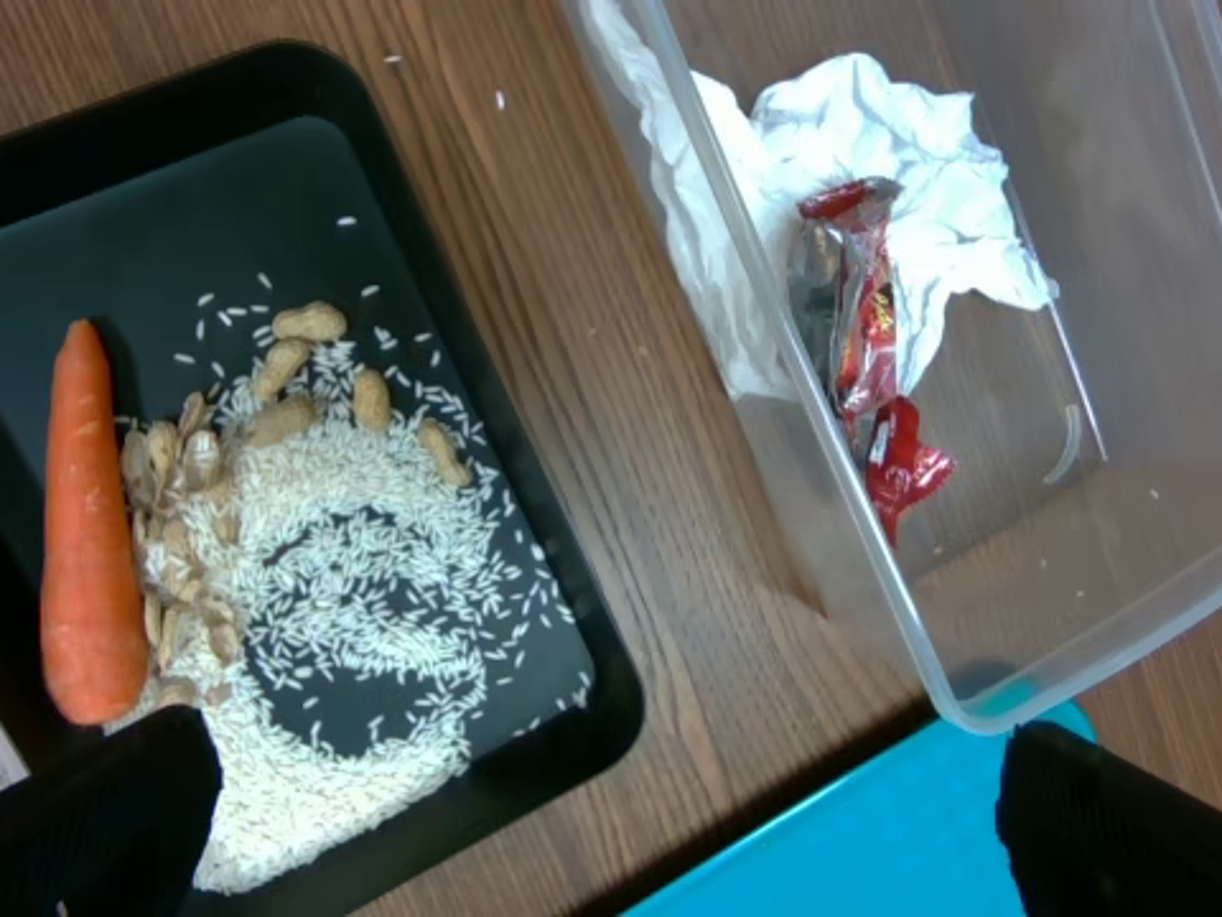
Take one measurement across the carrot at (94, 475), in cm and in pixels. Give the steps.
Physical span ≈ 13.2 cm
Edge pixels: (94, 332), (94, 724)
Span in the image = 724 - 332 = 392 px
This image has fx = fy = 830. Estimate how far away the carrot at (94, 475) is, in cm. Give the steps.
Distance from the camera = focal length * physical span / span in the image = 830 * 13.2 / 392 = 27.9 cm
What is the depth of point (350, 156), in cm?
30.5
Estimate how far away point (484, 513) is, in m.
0.323
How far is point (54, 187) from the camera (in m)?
0.275
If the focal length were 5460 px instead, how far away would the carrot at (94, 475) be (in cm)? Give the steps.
Distance from the camera = focal length * physical span / span in the image = 5460 * 13.2 / 392 = 183.9 cm
